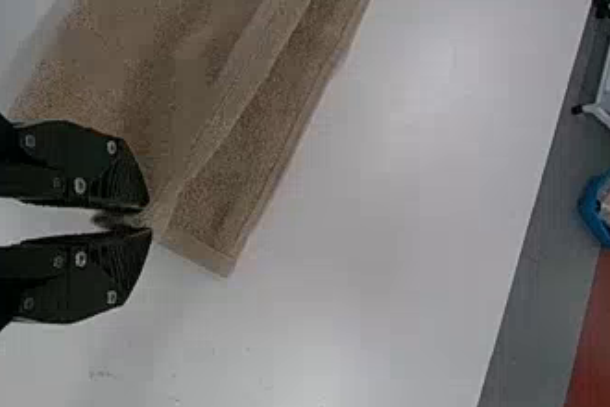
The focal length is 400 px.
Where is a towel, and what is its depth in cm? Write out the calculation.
Pixel: (193, 76)
Opposite edges: (66, 20), (297, 140)
Size in the image = sqrt((297 - 66)^2 + (140 - 20)^2) = 260 px
Actual size: about 16.5 cm
Depth = focal length * actual size / size in the image = 400 * 16.5 / 260 = 25.4 cm
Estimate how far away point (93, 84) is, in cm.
24.3
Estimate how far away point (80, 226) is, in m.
0.245
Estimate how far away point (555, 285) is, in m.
1.694
